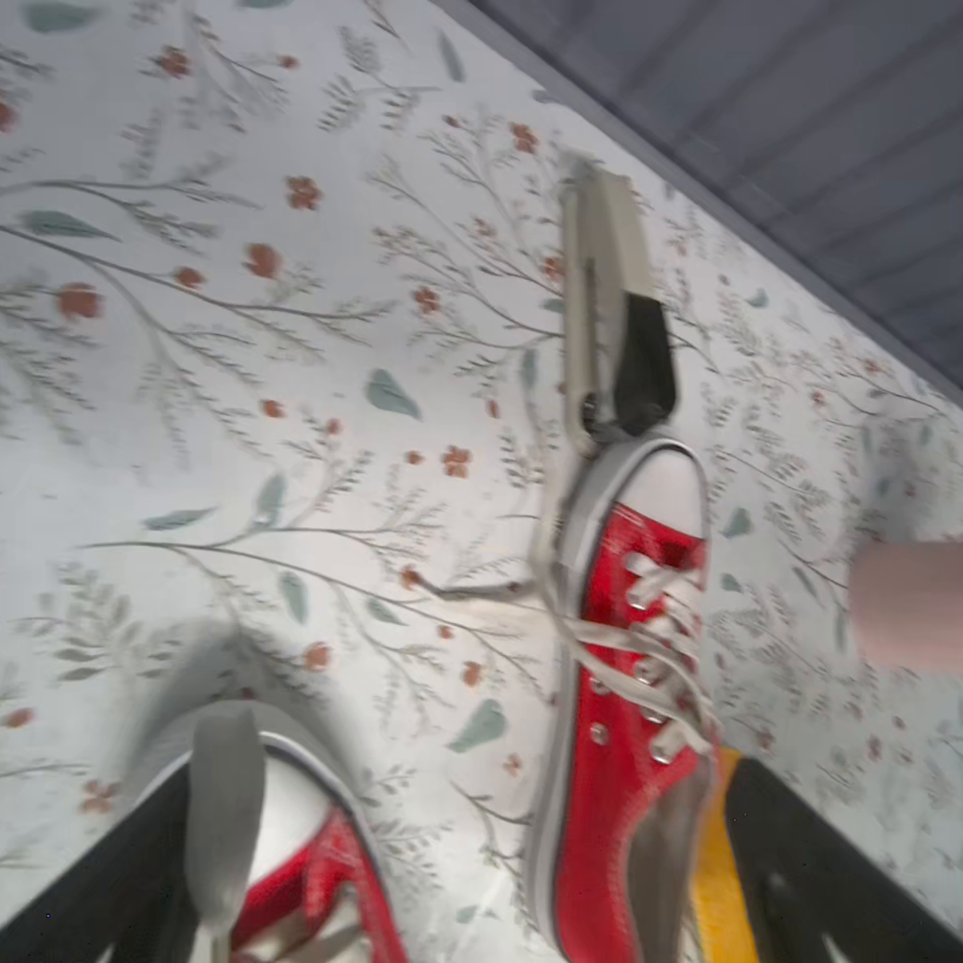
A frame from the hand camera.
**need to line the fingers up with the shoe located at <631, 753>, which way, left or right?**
right

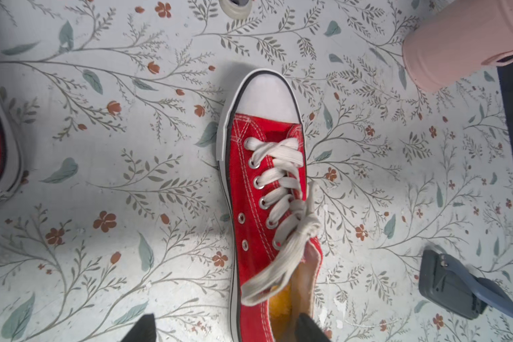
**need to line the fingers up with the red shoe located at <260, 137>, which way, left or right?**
right

